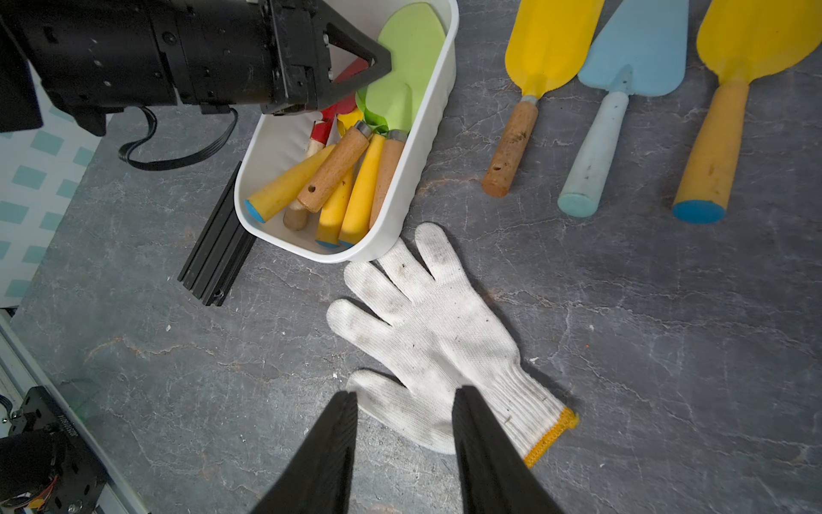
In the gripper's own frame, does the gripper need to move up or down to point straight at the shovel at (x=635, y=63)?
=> up
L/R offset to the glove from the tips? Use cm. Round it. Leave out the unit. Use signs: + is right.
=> 3
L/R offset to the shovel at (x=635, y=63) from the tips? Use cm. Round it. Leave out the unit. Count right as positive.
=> 19
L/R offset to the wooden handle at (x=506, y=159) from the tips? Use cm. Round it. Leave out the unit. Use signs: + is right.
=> 8
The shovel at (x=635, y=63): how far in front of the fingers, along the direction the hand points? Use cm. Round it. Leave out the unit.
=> 22
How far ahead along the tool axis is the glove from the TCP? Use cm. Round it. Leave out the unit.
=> 12
